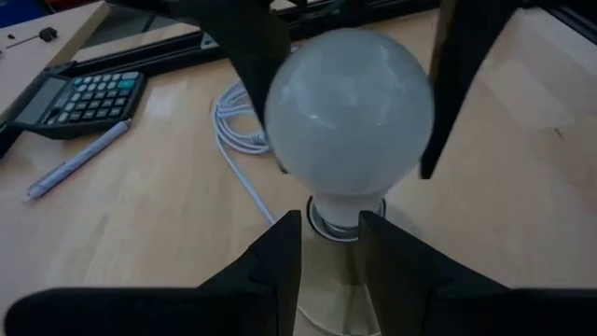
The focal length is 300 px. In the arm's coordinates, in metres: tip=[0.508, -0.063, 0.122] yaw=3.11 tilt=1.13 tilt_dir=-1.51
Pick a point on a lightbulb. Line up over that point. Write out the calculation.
Lightbulb: pixel (349, 104)
Going straight down, the gripper lands at: (328, 222)
Error right in the image ≈ 0.013 m
Error up in the image ≈ 0.010 m
Image right, in the arm's axes = (cos(yaw), sin(yaw)) = (cos(3.11), sin(3.11)) = (-1.000, 0.032)
Image up, in the arm's axes = (-sin(yaw), cos(yaw)) = (-0.032, -1.000)
Move = error right · image right + error up · image up = 0.013 · (-1.000, 0.032) + 0.010 · (-0.032, -1.000) = (-0.013, -0.010) m
Target = tip + move = (0.508, -0.063) + (-0.013, -0.010) = (0.495, -0.073) m
Distance to move = √((-0.013)² + (-0.010)²) = 0.016 m
Lined up to begin with (within 0.02 m)? 0.016 < 0.02, so yes
